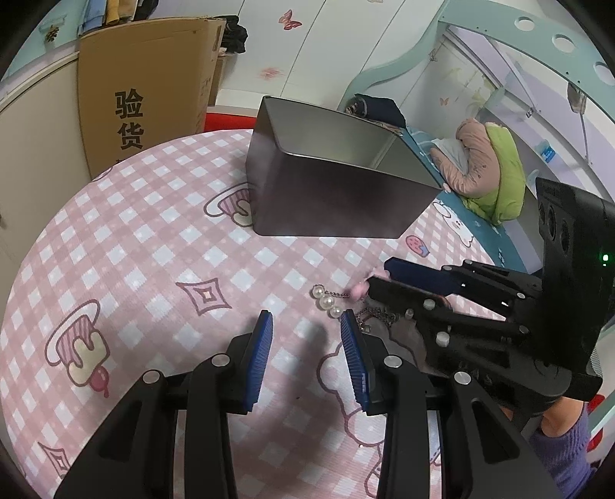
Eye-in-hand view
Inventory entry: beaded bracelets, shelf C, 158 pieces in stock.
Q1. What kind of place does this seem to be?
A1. It looks like a lived-in bedroom or dorm-style room, with a cloth-covered table in front of a bunk-style frame and some bedding.

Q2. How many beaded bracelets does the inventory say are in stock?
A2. The inventory lists 158 beaded bracelets in stock.

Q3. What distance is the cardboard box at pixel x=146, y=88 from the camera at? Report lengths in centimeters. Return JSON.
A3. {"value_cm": 44.0}

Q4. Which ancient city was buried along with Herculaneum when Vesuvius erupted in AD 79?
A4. Pompeii

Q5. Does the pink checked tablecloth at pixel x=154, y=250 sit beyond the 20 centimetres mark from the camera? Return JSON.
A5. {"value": false}

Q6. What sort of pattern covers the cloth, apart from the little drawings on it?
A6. Pink and white checks

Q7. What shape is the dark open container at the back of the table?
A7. Rectangular, like an open box

